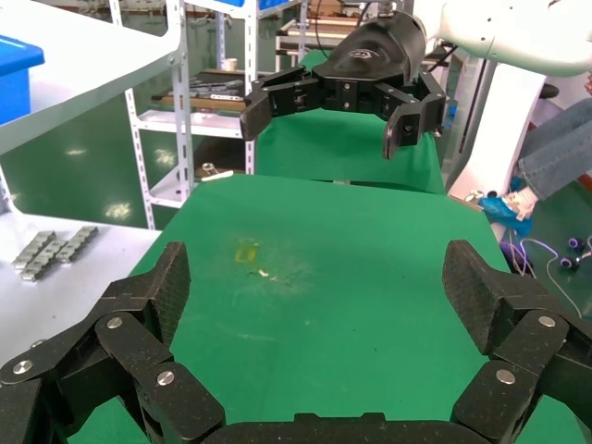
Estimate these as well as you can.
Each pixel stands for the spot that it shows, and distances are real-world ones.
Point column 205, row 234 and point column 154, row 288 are 603 millimeters apart.
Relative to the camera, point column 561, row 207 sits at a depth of 2725 millimeters.
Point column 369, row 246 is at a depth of 714 millimeters.
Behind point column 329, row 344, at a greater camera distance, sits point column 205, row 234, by 193 millimeters.
